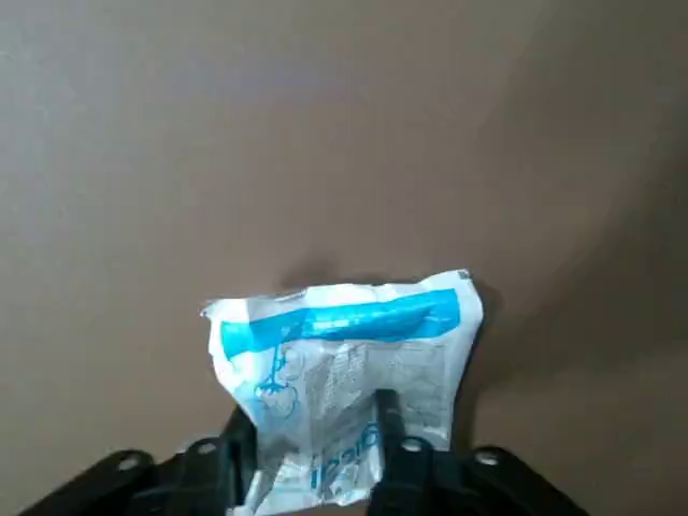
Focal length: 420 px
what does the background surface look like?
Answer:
it's a plain, smooth brownish surface with some shadow on it.
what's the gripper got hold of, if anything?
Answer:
a white and blue plastic packet
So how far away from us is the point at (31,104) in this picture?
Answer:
0.114 metres.
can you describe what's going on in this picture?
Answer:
a black two-fingered gripper has a crinkled white and blue plastic packet between its fingers. behind it is a plain brownish surface with a soft shadow on the right side. nothing else is really in view.
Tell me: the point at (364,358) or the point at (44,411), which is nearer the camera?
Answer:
The point at (364,358).
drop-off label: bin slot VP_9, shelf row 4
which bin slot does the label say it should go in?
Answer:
the label says bin slot VP_9.
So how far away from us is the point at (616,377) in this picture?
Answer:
0.166 metres.
